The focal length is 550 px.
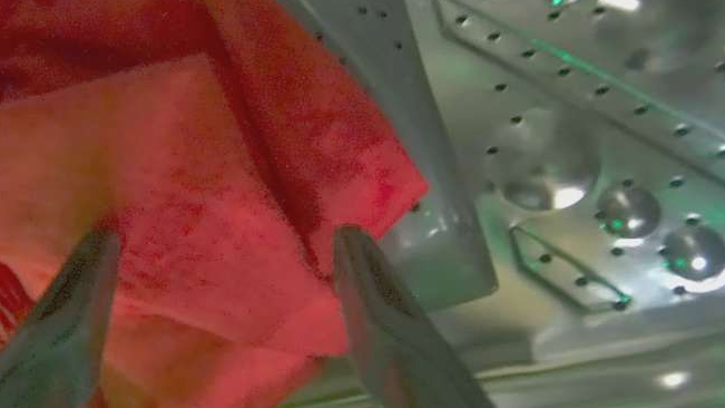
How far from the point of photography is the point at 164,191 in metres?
0.111

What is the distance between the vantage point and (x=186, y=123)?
114 millimetres

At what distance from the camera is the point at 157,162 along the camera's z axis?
0.362ft

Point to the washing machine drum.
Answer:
(642, 105)

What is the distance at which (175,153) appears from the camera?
11.2cm

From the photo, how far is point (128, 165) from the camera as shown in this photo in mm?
108
